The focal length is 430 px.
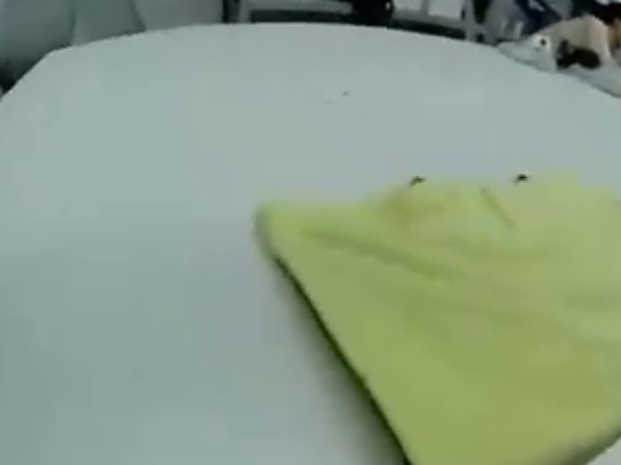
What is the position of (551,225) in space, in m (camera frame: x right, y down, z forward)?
(0.187, -0.012, 0.297)

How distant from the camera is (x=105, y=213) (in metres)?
0.27

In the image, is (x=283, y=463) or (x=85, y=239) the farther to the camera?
(x=85, y=239)

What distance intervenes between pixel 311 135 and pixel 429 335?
9.45 inches

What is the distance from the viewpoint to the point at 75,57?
0.71 m

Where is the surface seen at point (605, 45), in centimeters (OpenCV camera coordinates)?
(117.7, -88.4, 137.4)

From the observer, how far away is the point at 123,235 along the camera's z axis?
0.25 m

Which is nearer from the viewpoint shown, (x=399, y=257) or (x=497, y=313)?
(x=497, y=313)

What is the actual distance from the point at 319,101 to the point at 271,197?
215mm

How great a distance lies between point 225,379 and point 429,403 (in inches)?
3.55

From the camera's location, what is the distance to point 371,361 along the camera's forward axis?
183 mm

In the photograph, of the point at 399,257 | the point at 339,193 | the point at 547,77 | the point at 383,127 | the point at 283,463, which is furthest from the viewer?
the point at 547,77

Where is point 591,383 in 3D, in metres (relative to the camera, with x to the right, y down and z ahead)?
(0.146, 0.076, 0.177)

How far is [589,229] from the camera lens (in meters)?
0.30

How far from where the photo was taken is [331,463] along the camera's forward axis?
14.6cm

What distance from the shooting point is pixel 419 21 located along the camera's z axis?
7.193 feet

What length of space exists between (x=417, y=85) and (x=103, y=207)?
462mm

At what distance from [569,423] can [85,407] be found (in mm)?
225

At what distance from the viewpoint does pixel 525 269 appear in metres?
0.25

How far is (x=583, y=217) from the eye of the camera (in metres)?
0.32

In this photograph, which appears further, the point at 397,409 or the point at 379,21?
the point at 379,21

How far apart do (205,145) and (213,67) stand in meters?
0.28

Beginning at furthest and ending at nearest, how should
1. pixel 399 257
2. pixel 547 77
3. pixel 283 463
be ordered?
1. pixel 547 77
2. pixel 399 257
3. pixel 283 463
